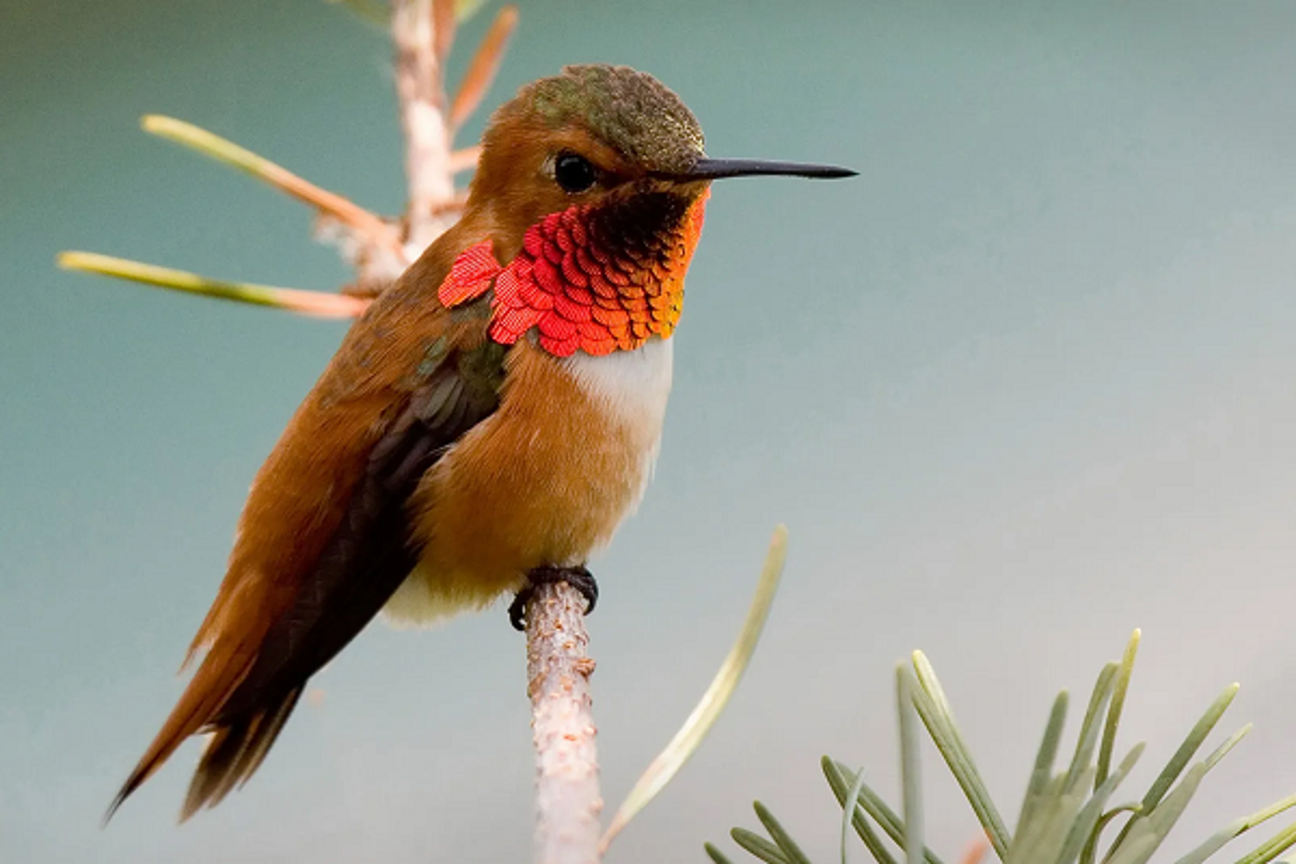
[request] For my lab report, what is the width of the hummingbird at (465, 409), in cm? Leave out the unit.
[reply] 2.6
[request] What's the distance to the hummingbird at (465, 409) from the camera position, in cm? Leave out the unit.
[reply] 15.5
